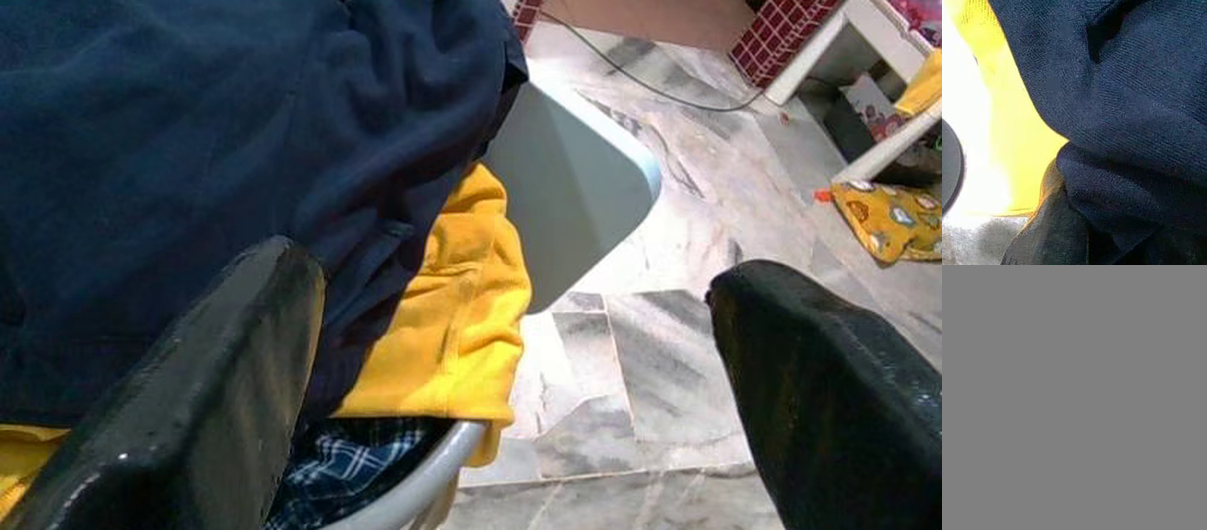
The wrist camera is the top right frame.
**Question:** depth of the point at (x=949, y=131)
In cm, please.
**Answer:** I'd say 71.7 cm.

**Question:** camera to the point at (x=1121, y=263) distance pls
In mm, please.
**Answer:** 86 mm or so.

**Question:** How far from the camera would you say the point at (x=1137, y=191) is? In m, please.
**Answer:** The depth is 0.061 m.

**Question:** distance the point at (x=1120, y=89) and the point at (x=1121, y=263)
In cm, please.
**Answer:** 4.8 cm or so.

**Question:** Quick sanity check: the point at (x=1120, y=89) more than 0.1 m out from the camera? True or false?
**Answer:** false

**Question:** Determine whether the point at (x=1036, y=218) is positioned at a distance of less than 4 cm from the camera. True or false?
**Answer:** false

